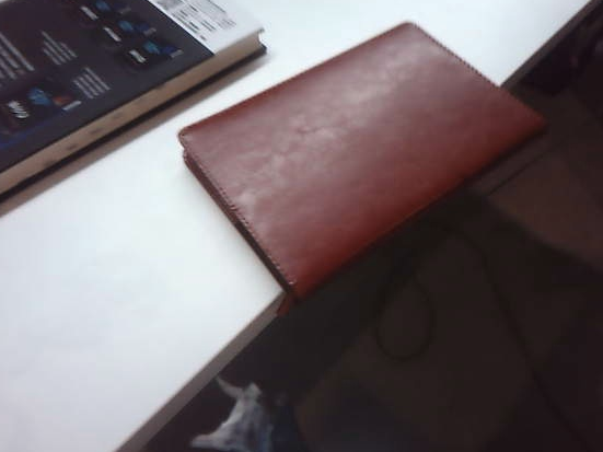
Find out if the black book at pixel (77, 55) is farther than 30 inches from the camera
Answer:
no
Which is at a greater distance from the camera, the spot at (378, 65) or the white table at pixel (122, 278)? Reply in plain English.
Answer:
The spot at (378, 65) is the farther one.
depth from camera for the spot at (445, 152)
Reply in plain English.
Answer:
12.9 inches, roughly.
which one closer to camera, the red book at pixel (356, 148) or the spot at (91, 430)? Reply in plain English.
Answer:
The spot at (91, 430) is closer.
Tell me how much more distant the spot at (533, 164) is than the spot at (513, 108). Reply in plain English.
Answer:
The spot at (533, 164) sits 37.3 inches further back.
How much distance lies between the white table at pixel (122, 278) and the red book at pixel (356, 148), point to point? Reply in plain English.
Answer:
I get 6.7 inches.
